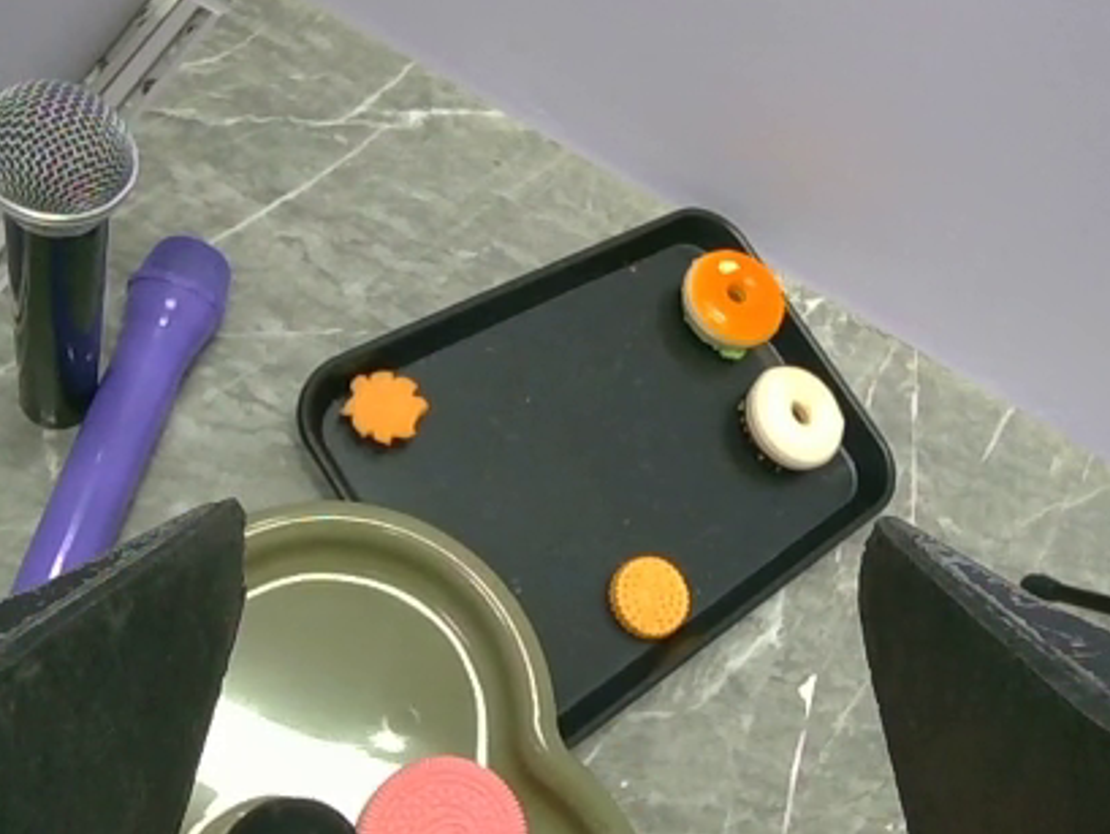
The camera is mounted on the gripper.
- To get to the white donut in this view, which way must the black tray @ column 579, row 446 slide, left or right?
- right
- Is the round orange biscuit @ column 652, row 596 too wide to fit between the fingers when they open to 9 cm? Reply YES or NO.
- NO
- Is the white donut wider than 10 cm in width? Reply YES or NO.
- NO
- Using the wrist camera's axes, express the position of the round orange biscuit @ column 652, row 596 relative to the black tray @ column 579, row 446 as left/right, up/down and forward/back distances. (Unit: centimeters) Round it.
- 4 cm right, 8 cm down, 3 cm back
